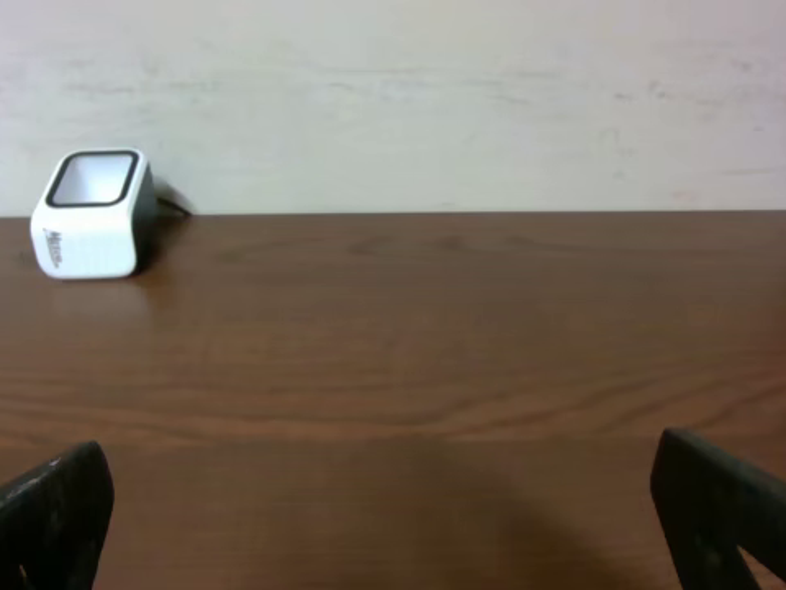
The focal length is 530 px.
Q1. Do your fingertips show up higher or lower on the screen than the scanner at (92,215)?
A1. Lower

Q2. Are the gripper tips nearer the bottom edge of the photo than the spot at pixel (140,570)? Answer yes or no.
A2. No

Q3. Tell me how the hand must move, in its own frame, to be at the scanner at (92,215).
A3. Left by 24.4 cm, down by 5.8 cm, forward by 37.0 cm

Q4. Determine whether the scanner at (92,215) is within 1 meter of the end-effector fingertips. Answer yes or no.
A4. Yes

